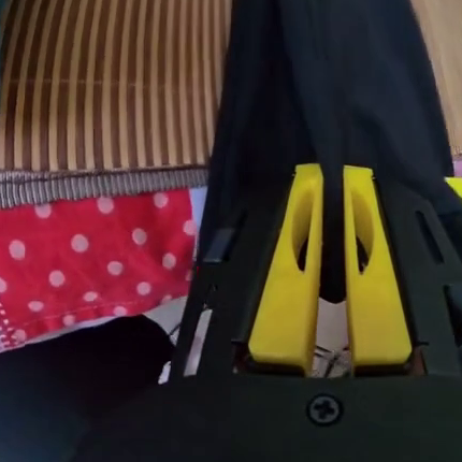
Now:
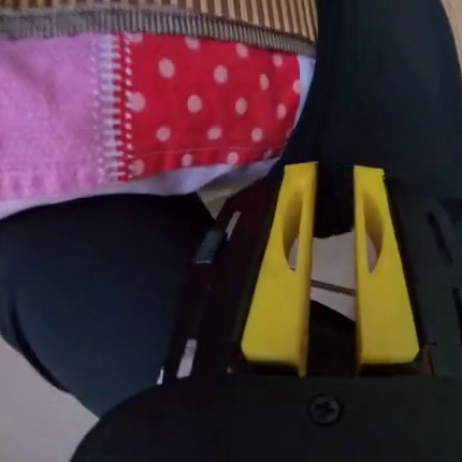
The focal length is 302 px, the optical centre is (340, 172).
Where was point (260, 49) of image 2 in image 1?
[131, 198]
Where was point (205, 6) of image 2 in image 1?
[55, 161]
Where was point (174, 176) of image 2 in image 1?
[65, 331]
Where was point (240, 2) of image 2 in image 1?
[103, 142]
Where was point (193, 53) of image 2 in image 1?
[45, 222]
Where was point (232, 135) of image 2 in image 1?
[112, 295]
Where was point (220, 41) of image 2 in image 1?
[76, 201]
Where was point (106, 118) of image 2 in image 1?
out of view
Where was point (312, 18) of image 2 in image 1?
[214, 127]
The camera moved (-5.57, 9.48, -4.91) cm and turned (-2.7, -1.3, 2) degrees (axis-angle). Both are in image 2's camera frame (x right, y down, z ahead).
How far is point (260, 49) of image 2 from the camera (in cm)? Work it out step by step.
Same point in image 1: (131, 198)
Lens distortion: too large to triangulate
Depth: about 19.5 cm
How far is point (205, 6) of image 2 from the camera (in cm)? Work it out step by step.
Same point in image 1: (55, 161)
Lens distortion: too large to triangulate
Depth: about 16.1 cm
